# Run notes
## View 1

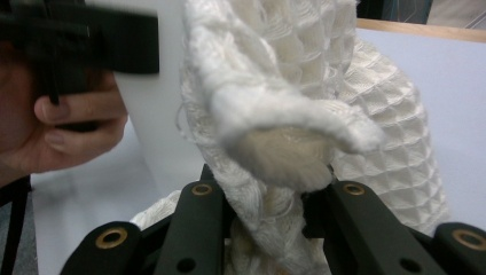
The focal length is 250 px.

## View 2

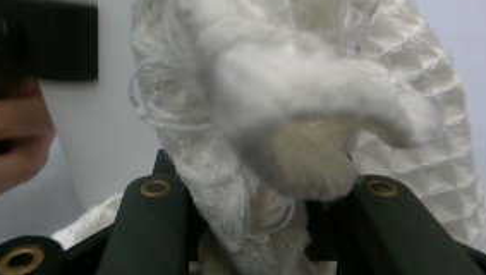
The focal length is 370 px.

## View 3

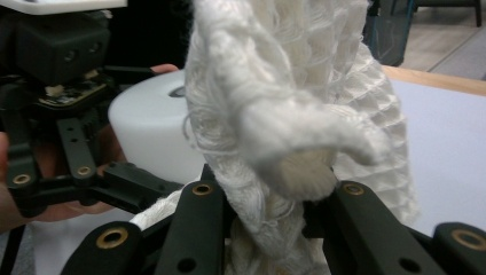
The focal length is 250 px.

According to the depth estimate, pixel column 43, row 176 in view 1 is 27 cm from the camera.
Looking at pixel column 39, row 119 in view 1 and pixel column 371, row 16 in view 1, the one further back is pixel column 371, row 16 in view 1.
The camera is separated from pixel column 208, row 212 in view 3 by 6 cm.
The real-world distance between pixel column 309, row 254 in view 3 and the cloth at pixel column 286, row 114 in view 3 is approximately 5 cm.
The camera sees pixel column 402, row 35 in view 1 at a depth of 37 cm.
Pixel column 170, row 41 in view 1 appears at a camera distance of 10 cm.
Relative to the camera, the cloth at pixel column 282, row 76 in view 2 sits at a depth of 5 cm.
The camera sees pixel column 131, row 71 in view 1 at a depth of 10 cm.
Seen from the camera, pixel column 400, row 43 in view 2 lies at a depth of 12 cm.
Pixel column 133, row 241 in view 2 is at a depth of 6 cm.
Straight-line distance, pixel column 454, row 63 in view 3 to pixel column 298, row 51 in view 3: 233 cm.
